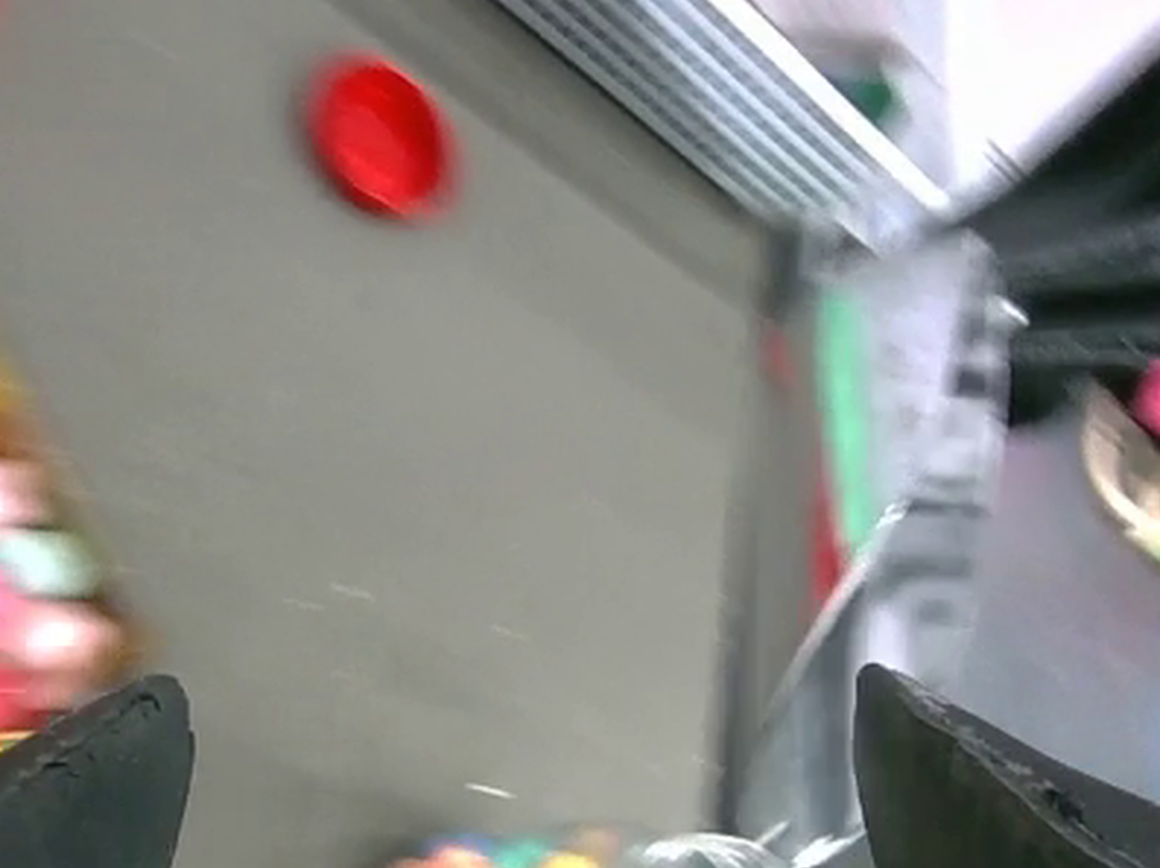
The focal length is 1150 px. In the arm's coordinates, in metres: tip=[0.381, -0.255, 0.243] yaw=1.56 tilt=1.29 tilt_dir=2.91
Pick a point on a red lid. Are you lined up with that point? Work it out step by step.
Red lid: pixel (381, 130)
Where the gripper would land if lowered vertically: (43, 839)
Gap right in the image ≈ 0.093 m
Gap up in the image ≈ 0.287 m
Image right, in the arm's axes = (cos(yaw), sin(yaw)) = (cos(1.56), sin(1.56)) = (0.011, 1.000)
Image up, in the arm's axes = (-sin(yaw), cos(yaw)) = (-1.000, 0.011)
Move = gap right · image right + gap up · image up = 0.093 · (0.011, 1.000) + 0.287 · (-1.000, 0.011) = (-0.286, 0.096) m
Goal = tip + move = (0.381, -0.255) + (-0.286, 0.096) = (0.095, -0.159) m
Length of the move = √((-0.286)² + 0.096²) = 0.302 m
Lined up (within 0.02 m)? 0.302 ≥ 0.02, so no
